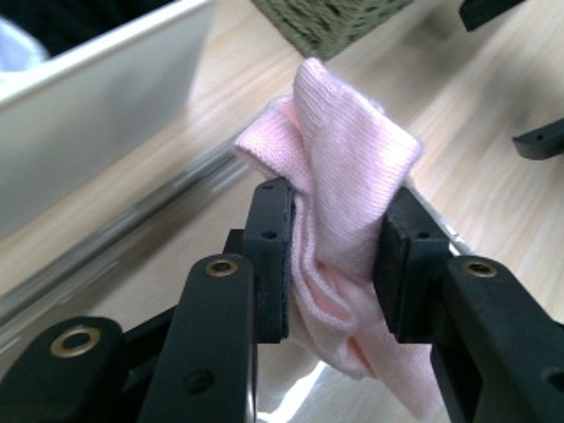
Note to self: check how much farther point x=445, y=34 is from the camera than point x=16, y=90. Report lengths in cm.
Roughly 18.6 cm farther from the camera.
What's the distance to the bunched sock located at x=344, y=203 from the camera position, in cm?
I'd estimate 9.0 cm.
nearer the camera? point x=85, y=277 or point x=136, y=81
Point x=136, y=81 is nearer.
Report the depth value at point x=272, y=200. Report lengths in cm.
8.9 cm, roughly.
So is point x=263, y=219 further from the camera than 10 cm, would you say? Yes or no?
No
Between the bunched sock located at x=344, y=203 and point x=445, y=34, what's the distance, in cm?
It comes to 24.5 cm.
